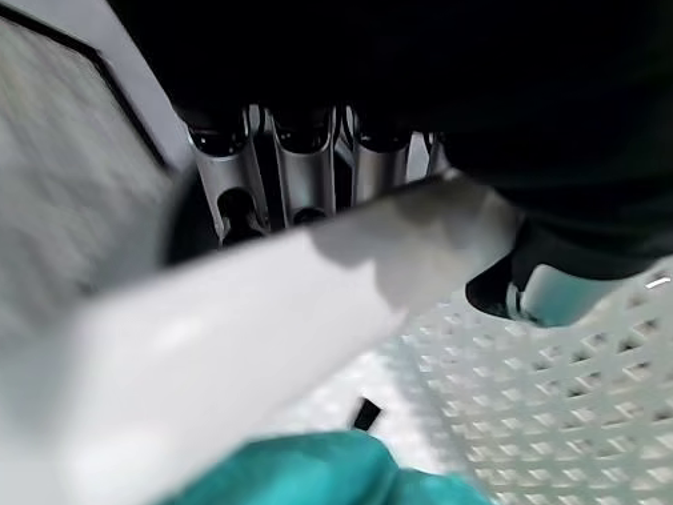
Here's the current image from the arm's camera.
What's the depth to point (91,485)?
=> 60 mm
Which one is deeper in the image, point (515,304) or point (625,209)?
=> Point (515,304)
At what distance from the camera does point (473,192) appear?
=> 106 mm
Is point (460,223) less than 80 mm out from the lens? True or false?
=> False
I need the actual distance from point (625,209) to point (91,485), not the on-screen one.
=> 93 mm
Point (460,223) from point (515,304), distance?
=> 34 mm
Give me the range from the camera to point (508,212).
=> 107 mm
